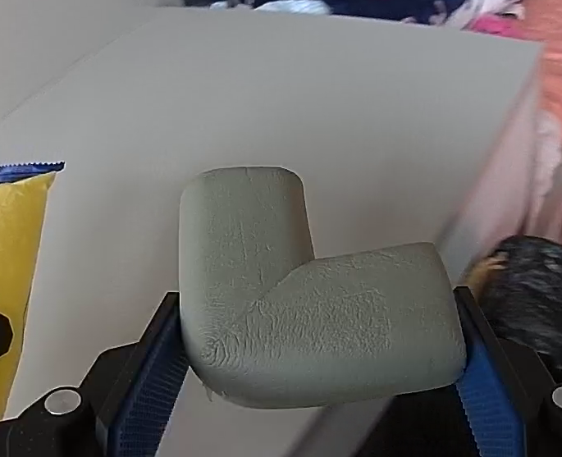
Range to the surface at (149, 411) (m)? It's about 0.091 meters away.
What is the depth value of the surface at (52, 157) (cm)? I'd say 40.2 centimeters.
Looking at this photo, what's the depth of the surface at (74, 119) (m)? I'd say 0.438 meters.
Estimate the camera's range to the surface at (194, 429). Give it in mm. 207 millimeters from the camera.
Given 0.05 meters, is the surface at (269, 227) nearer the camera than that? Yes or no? no
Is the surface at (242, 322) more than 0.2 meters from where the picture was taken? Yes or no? no
